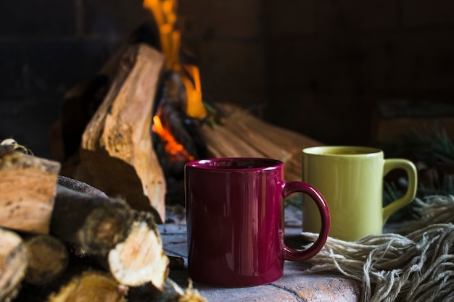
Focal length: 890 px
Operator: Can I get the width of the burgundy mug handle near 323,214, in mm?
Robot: 44 mm
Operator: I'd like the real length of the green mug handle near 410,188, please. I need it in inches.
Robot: 2.7 in
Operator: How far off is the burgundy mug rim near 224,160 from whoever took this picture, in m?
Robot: 0.803 m
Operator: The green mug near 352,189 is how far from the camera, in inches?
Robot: 34.3 in
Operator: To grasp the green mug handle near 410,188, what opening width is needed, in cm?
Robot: 3.6 cm
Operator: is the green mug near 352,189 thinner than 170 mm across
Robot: Yes
